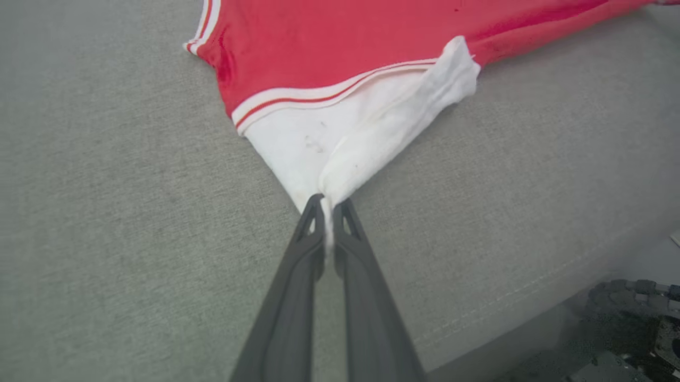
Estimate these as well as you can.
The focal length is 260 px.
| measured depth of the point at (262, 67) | 7.3in. |
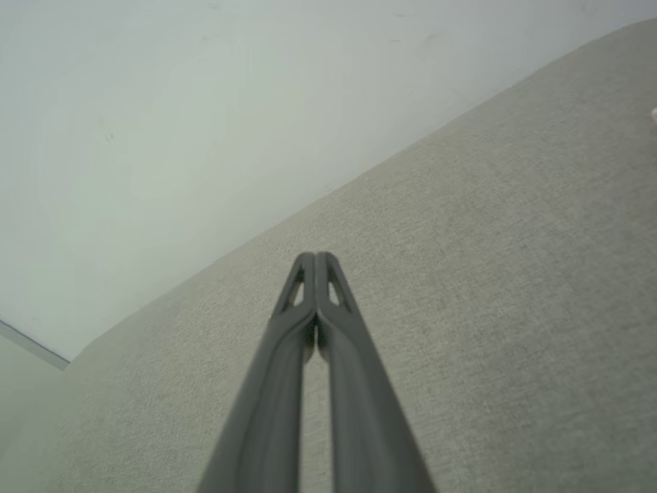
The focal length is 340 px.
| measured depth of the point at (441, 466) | 6.2in. |
